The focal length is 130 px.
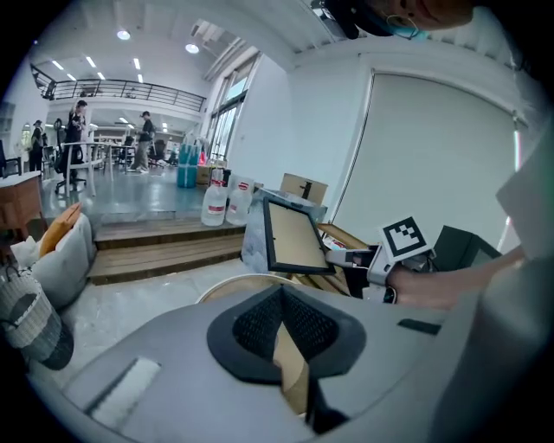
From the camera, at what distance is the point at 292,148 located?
148.3 cm

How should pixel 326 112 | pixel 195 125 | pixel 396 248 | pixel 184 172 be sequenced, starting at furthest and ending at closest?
1. pixel 195 125
2. pixel 184 172
3. pixel 326 112
4. pixel 396 248

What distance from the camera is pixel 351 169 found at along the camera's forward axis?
1.244 metres

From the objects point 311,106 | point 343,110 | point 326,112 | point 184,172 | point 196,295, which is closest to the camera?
point 196,295

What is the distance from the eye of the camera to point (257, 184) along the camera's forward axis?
1897 millimetres

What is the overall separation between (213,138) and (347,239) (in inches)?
205.11

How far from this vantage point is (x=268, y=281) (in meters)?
0.652

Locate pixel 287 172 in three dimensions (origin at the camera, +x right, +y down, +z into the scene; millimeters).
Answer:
(106, -560, 1547)

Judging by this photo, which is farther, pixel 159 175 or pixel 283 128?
pixel 159 175

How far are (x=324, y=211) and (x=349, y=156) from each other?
60.2 cm

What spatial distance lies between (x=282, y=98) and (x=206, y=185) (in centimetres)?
240.1

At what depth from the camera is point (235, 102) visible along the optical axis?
295.2 centimetres

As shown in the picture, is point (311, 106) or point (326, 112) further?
point (311, 106)

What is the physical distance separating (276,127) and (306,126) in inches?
20.77

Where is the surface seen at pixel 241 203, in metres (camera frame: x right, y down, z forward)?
(-0.471, -0.185, 1.614)

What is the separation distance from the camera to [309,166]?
1345 mm

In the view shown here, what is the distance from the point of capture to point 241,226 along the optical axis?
169.0 centimetres

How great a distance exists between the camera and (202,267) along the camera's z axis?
1.073 meters

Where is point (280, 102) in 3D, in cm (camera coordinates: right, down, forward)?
(1.3, -172.2, 156.5)

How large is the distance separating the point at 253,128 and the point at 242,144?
0.360 metres

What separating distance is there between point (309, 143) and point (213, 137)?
4.355 meters

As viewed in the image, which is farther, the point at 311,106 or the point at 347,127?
the point at 311,106

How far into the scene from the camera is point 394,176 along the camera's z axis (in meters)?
0.970
